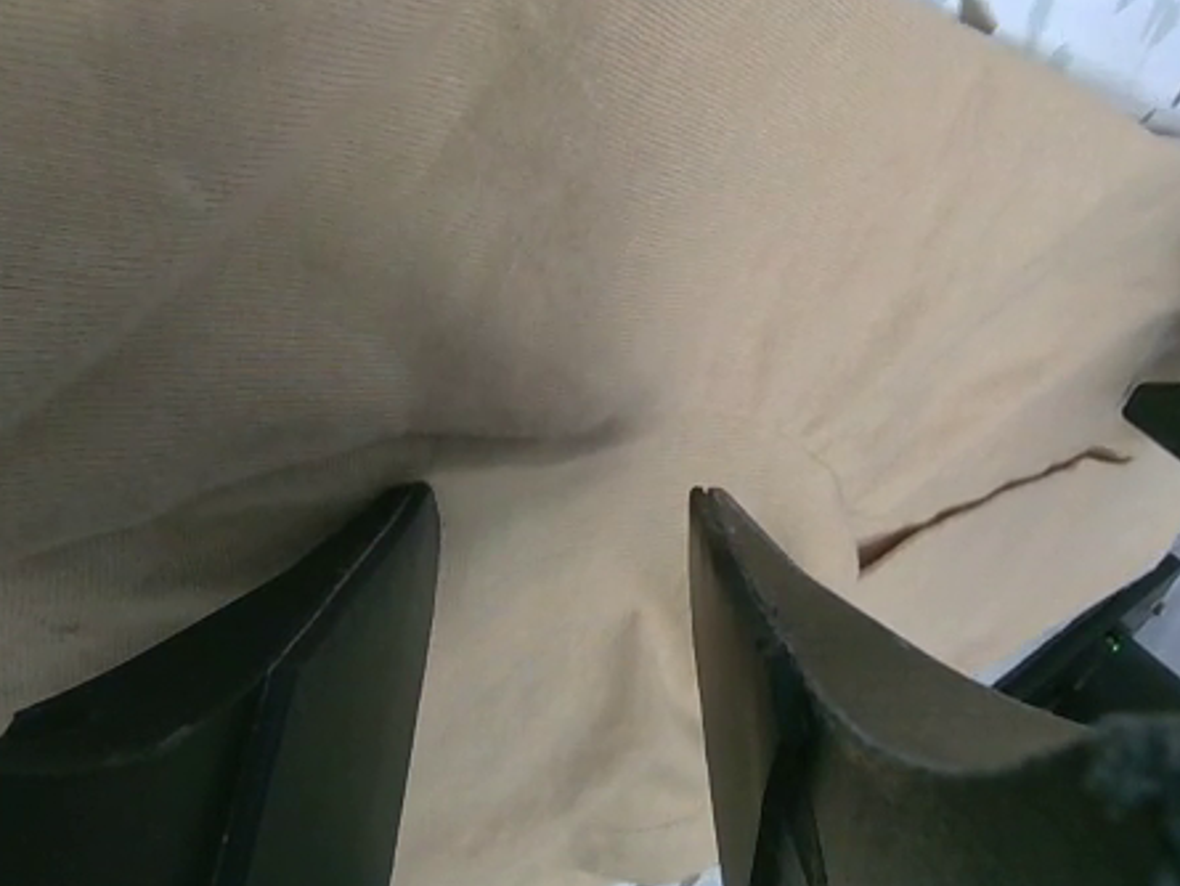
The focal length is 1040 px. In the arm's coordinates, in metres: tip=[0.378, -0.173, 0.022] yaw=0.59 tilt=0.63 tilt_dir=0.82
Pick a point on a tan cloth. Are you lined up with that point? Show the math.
Tan cloth: pixel (263, 133)
Going straight down, the gripper lands at: (509, 447)
Error right in the image ≈ -0.026 m
Error up in the image ≈ 0.063 m
Image right, in the arm's axes = (cos(yaw), sin(yaw)) = (cos(0.59), sin(0.59)) = (0.831, 0.556)
Image up, in the arm's axes = (-sin(yaw), cos(yaw)) = (-0.556, 0.831)
Move = error right × image right + error up × image up = -0.026 × (0.831, 0.556) + 0.063 × (-0.556, 0.831) = (-0.057, 0.038) m
Goal = tip + move = (0.378, -0.173) + (-0.057, 0.038) = (0.321, -0.135) m
Length of the move = √((-0.057)² + 0.038²) = 0.069 m
Lined up (within 0.02 m)? 0.069 ≥ 0.02, so no
